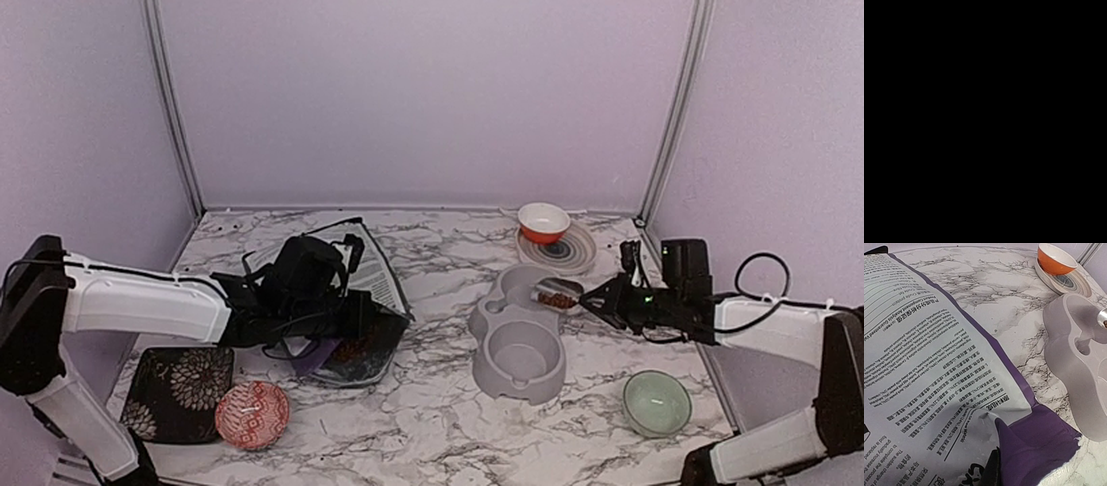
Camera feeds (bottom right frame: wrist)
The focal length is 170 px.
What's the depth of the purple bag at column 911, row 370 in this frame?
Around 11.7 centimeters.
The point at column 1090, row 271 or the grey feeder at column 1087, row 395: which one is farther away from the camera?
The point at column 1090, row 271.
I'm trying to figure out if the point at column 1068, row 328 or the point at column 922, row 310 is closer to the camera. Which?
The point at column 922, row 310.
